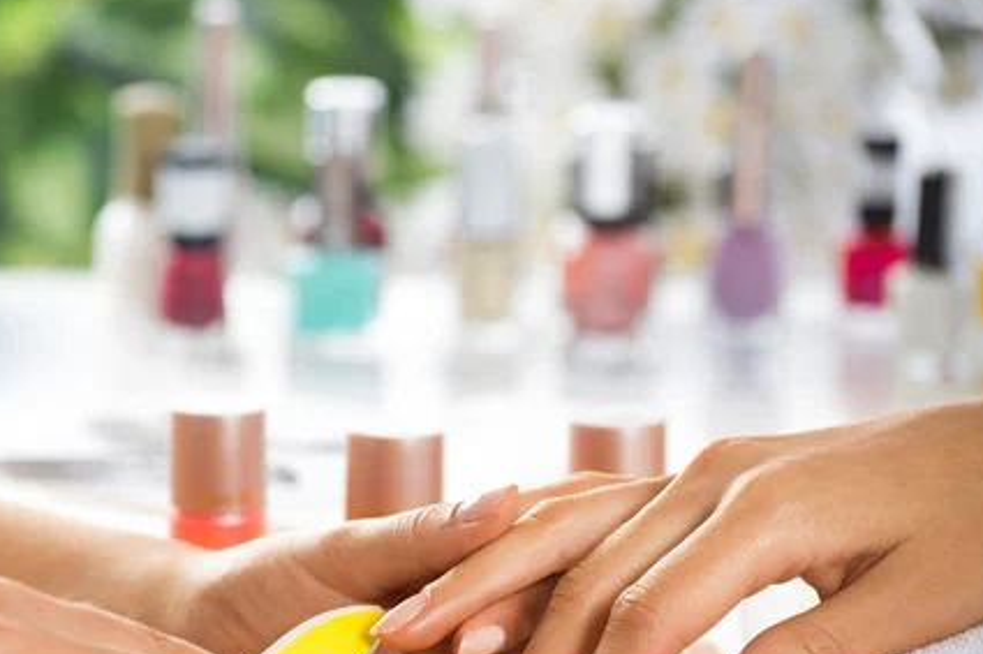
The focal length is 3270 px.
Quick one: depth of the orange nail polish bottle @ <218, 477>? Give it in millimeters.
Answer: Around 774 millimeters.
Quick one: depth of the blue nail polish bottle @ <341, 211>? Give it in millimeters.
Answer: Around 1046 millimeters.
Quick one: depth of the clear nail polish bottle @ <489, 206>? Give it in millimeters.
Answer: Around 1033 millimeters.
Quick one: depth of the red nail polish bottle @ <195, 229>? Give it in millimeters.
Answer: Around 1005 millimeters.
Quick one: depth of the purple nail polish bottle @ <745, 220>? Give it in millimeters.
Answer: Around 1066 millimeters.
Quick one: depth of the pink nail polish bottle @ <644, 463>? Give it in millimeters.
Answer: Around 772 millimeters.
